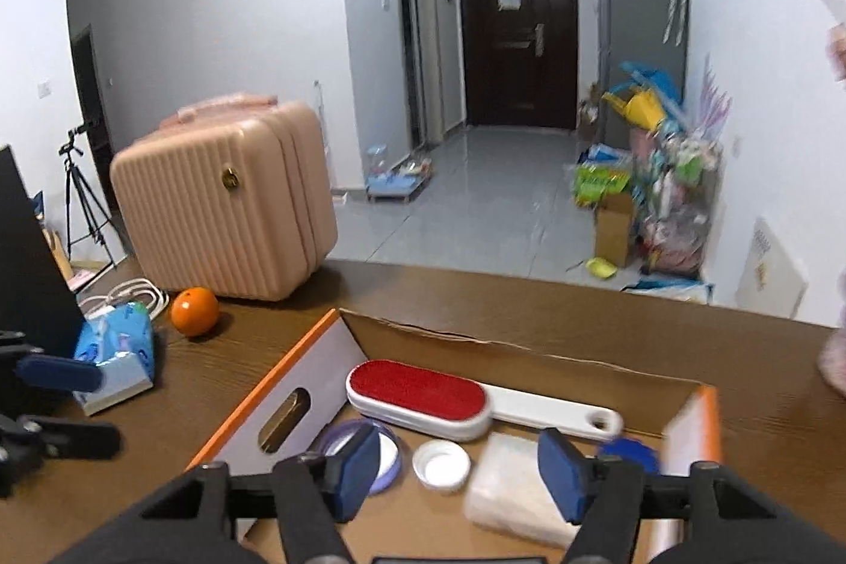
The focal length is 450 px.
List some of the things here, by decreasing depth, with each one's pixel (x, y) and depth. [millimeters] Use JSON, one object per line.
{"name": "cardboard box", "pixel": [615, 213], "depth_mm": 1878}
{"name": "white cable", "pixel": [156, 301], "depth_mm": 557}
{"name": "orange fruit", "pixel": [195, 311], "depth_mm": 463}
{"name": "pink suitcase", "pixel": [231, 196], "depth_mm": 430}
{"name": "blue tissue pack", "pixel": [119, 340], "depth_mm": 392}
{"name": "blue round object", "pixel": [333, 439], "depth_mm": 350}
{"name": "red and white brush", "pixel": [456, 409], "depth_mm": 347}
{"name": "white round cap", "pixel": [442, 466], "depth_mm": 319}
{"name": "blue round object", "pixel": [629, 449], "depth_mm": 316}
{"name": "white plastic packet", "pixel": [506, 492], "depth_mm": 273}

